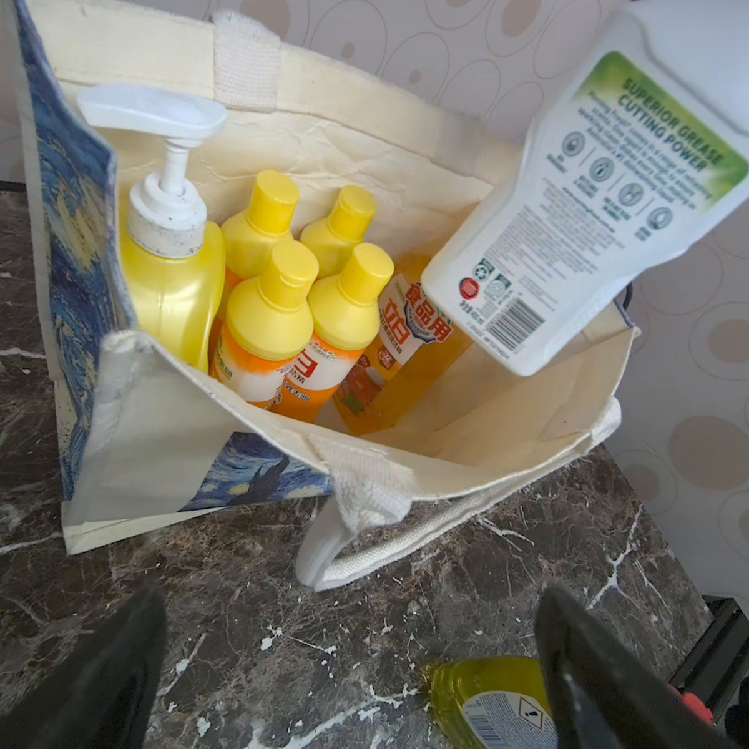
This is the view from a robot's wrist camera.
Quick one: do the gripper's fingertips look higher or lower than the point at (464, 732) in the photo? higher
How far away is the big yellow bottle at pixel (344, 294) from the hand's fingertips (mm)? 195
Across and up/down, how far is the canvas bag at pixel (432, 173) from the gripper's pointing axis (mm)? right by 61, up by 72
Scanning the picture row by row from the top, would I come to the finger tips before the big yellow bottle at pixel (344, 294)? no
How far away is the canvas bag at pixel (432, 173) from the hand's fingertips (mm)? 291
